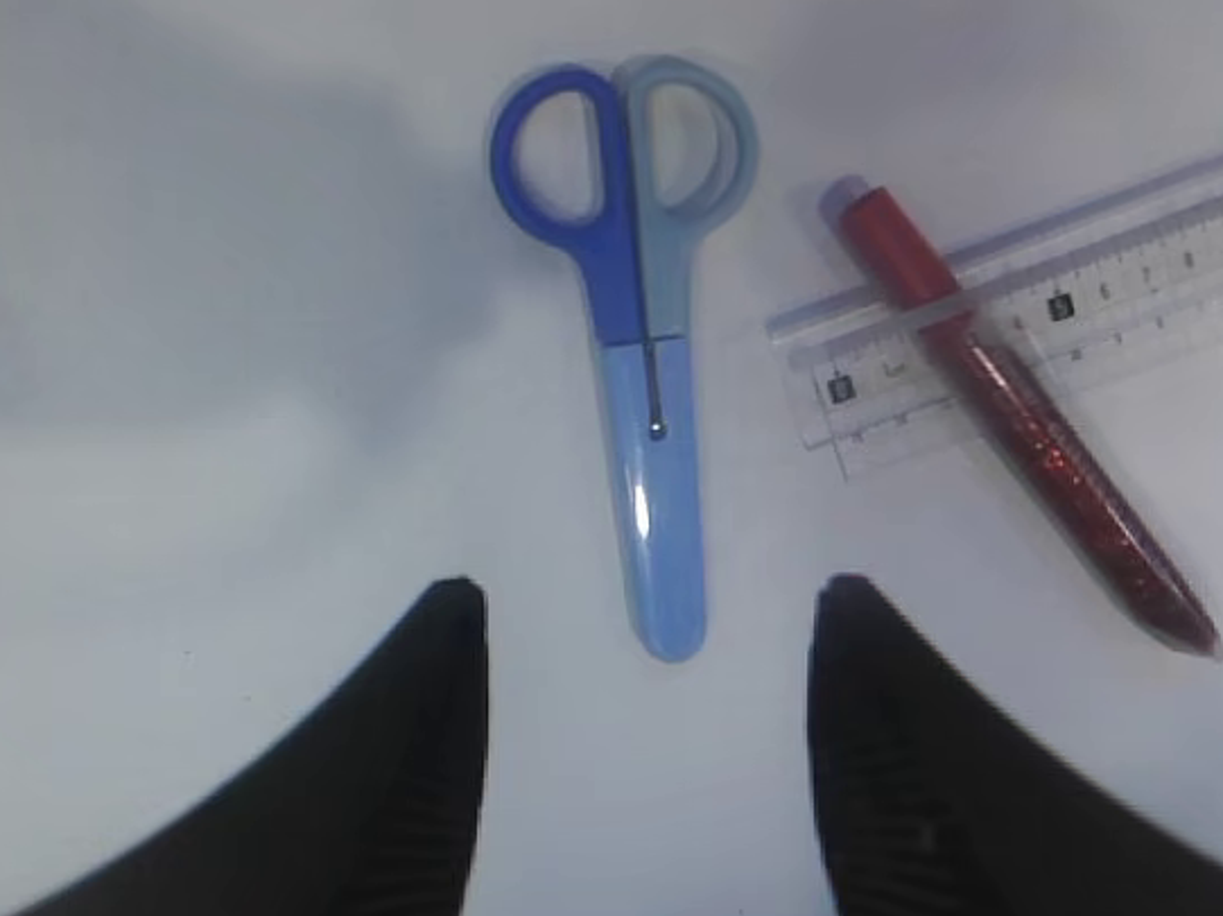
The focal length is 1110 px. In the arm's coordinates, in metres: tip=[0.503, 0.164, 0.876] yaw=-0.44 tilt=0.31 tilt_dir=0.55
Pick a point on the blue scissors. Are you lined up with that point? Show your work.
Blue scissors: pixel (647, 342)
Where the gripper would land: (552, 454)
Gap right in the picture ≈ 0.018 m
Gap up in the picture ≈ 0.023 m
Picture right, in the arm's axes = (cos(yaw), sin(yaw)) = (cos(-0.44), sin(-0.44)) = (0.905, -0.426)
Picture up, in the arm's axes = (-sin(yaw), cos(yaw)) = (0.426, 0.905)
Move = gap right · picture right + gap up · picture up = 0.018 · (0.905, -0.426) + 0.023 · (0.426, 0.905) = (0.026, 0.013) m
Goal = tip + move = (0.503, 0.164) + (0.026, 0.013) = (0.529, 0.177) m
Distance to move = √(0.026² + 0.013²) = 0.029 m
Lined up (within 0.02 m)? 0.029 ≥ 0.02, so no
